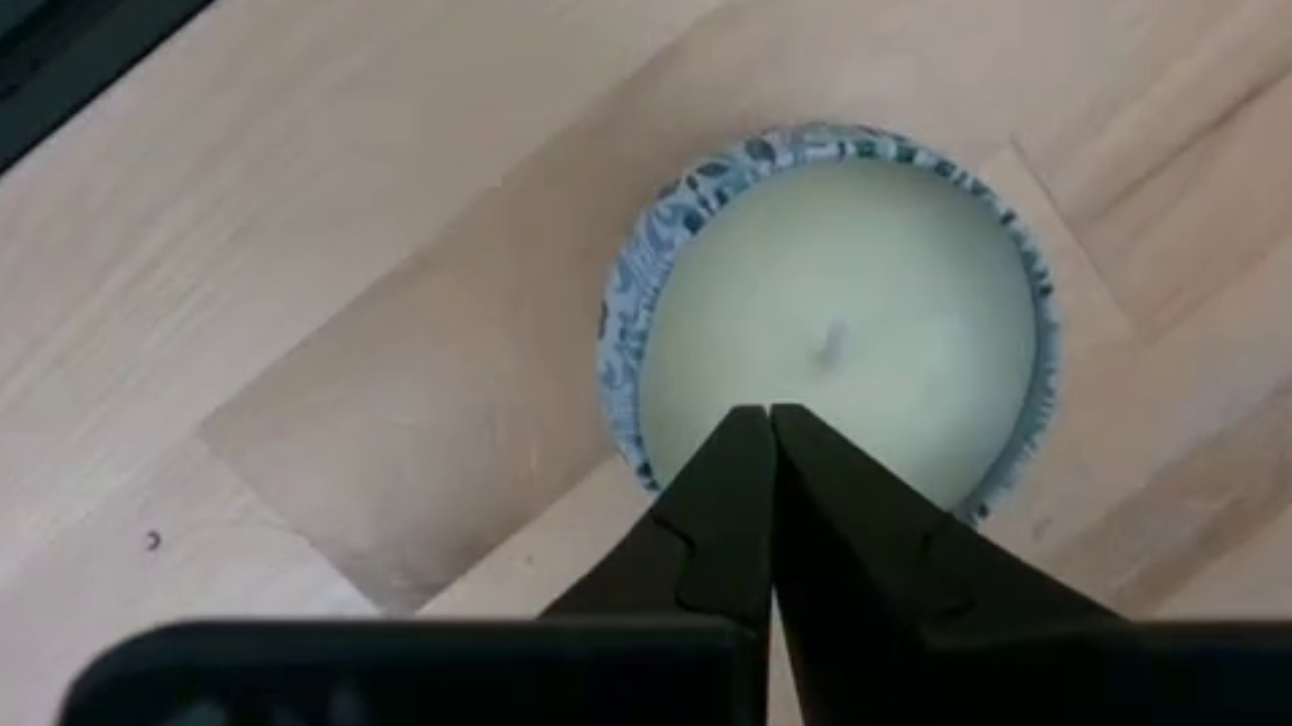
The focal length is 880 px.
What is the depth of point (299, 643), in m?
0.034
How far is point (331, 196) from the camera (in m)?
0.133
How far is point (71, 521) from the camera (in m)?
0.137
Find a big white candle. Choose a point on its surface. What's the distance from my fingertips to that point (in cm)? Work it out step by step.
Where the fingertips would meet: pixel (763, 438), depth ≈ 10.9 cm
Big white candle: pixel (846, 307), depth ≈ 12.4 cm
Ahead = object depth − fingertip depth = 12.4 − 10.9 = 1.5 cm
Right of the fingertips ≈ 1.3 cm
Down from the fingertips ≈ -1.6 cm
Total distance = √(ahead² + right² + down²) = √(1.5² + 1.3² + (-1.6)²) = 2.5 cm
